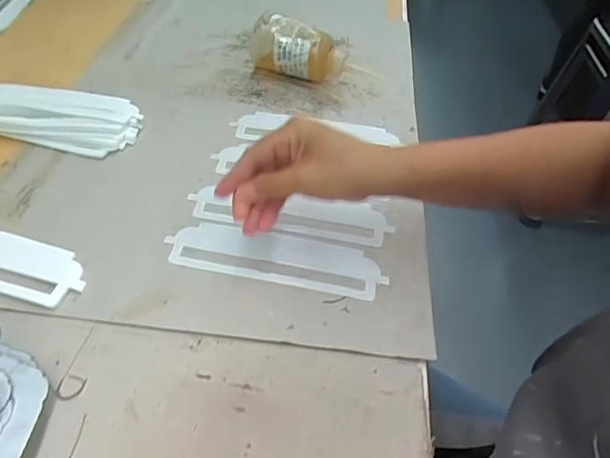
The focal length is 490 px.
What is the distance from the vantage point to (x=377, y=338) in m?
0.376

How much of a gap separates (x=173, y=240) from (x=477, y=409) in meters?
0.367

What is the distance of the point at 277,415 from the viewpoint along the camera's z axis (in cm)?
33.8

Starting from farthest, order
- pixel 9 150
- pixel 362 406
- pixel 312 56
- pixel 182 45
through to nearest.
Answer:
pixel 182 45, pixel 312 56, pixel 9 150, pixel 362 406

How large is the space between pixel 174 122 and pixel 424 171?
0.299 metres

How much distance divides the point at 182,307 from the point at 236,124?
23.0 cm

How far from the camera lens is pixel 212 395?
1.133 ft

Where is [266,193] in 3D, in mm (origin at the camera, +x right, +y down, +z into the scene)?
(-30, -28, 381)

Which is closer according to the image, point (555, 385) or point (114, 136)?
point (555, 385)

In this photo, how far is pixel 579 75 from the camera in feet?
4.106

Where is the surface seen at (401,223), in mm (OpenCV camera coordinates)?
(90, -5, 457)

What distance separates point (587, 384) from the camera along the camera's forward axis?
0.278m

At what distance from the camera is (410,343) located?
0.372m

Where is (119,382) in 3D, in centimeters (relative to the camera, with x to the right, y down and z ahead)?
(-13.1, 10.8, 34.4)

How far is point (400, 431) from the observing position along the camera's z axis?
33.3 cm

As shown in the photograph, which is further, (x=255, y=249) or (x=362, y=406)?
(x=255, y=249)

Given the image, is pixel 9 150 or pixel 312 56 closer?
pixel 9 150

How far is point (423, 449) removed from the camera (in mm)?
324

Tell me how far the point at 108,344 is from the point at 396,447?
21.7 centimetres

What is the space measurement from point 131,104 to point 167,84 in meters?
0.076

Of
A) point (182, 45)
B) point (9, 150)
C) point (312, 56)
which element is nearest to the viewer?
point (9, 150)

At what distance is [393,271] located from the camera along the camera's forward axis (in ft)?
1.379

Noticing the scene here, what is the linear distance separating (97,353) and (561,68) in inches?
54.83
